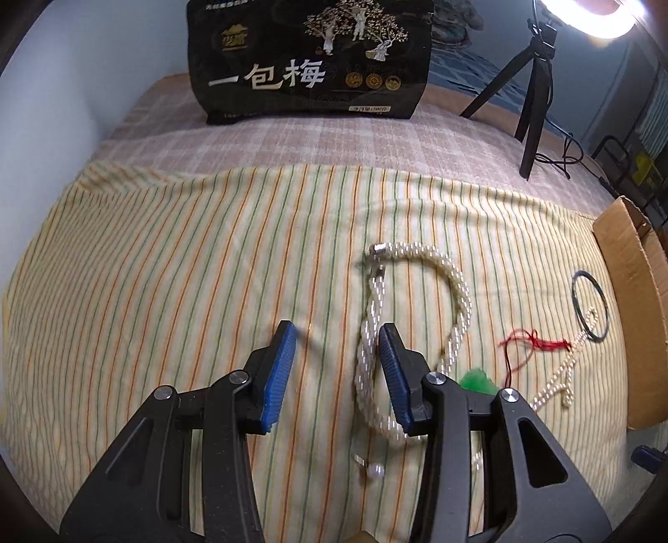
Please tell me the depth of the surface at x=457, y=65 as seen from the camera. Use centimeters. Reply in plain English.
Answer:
In this image, the depth of the surface at x=457, y=65 is roughly 56.5 centimeters.
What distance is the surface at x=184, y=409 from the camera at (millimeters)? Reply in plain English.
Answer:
The surface at x=184, y=409 sits 62 millimeters from the camera.
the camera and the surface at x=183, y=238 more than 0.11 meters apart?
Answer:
yes
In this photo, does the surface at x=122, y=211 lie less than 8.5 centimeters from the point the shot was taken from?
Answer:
no
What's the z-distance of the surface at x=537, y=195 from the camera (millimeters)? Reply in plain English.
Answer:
The estimated depth of the surface at x=537, y=195 from the camera is 212 millimeters.
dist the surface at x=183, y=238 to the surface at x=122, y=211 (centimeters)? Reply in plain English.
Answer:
The surface at x=183, y=238 and the surface at x=122, y=211 are 7.7 centimeters apart.
